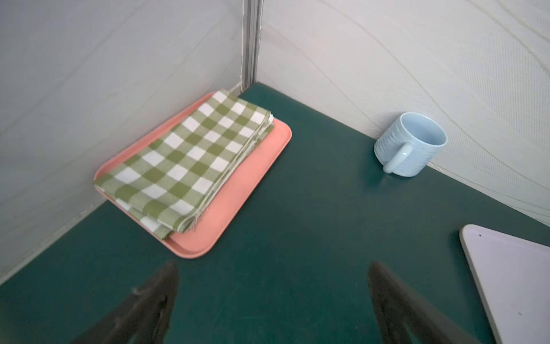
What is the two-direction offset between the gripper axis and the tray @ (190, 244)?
left: 11.3 centimeters, then down: 12.3 centimeters
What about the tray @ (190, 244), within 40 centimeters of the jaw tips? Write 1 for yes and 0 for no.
1
